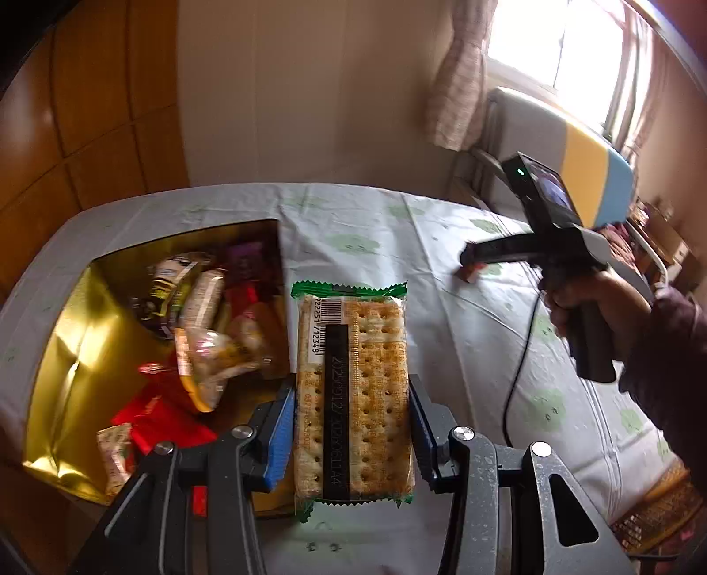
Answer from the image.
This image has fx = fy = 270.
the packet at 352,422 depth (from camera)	99mm
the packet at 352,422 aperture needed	45mm
